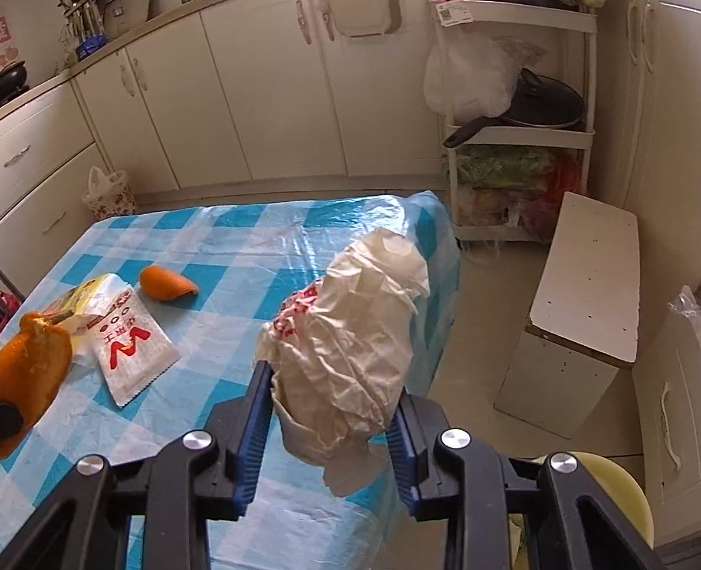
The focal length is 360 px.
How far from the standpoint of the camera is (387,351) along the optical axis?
3.81 inches

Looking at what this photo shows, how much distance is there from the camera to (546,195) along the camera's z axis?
2.623 ft

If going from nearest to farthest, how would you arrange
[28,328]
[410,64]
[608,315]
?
[28,328]
[608,315]
[410,64]

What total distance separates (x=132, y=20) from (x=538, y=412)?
2101 mm

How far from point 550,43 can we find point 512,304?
687 millimetres

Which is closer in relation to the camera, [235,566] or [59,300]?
[235,566]

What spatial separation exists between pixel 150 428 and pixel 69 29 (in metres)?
2.199

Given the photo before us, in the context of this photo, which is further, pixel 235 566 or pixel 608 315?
pixel 608 315

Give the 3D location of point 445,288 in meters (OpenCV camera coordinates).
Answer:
(0.119, 0.005, 0.444)

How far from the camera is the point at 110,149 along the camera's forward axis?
1273 millimetres

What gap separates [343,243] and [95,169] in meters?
1.346

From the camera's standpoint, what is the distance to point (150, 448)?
0.201 metres

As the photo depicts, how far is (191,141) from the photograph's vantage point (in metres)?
1.196

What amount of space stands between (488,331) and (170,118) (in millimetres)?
1271

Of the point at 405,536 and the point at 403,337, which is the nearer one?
the point at 403,337

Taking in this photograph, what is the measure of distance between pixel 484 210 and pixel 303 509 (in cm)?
83.7

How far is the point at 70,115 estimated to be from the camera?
1.080 m

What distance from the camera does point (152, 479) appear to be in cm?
6.0

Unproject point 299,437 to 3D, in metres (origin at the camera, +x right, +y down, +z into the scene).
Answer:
(-0.014, 0.042, 0.094)

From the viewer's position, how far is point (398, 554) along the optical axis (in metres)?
0.456

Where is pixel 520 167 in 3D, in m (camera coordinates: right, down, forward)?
(0.407, -0.275, 0.766)

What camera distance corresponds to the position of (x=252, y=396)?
94 mm

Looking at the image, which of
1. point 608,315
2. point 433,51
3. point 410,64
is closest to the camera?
point 608,315
